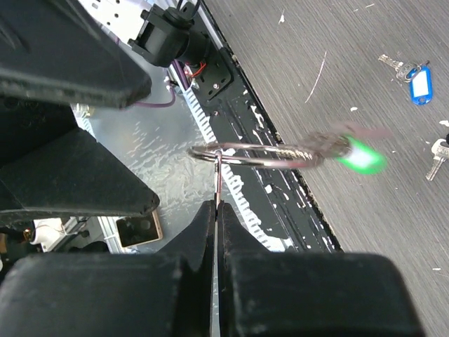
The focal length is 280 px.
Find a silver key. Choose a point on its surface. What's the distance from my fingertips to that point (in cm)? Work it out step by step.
Where the fingertips would meet: at (216, 204), depth ≈ 14.9 cm
Silver key: at (440, 149), depth ≈ 33.7 cm
Ahead = object depth - fingertip depth = 33.7 - 14.9 = 18.8 cm
Right of the fingertips ≈ 27.4 cm
Down from the fingertips ≈ -4.6 cm
Distance = sqrt(ahead^2 + right^2 + down^2) = sqrt(18.8^2 + 27.4^2 + (-4.6)^2) = 33.5 cm
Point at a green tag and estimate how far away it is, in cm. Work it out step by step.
Location: (363, 161)
Edges: (356, 171), (368, 146)
Size in the image = sqrt((368 - 356)^2 + (171 - 146)^2) = 28 px
True size ≈ 3.9 cm
Distance = focal length * true size / size in the image = 280 * 3.9 / 28 = 39.0 cm
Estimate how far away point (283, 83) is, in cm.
45.1
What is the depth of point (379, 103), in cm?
37.3
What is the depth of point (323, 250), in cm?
43.3
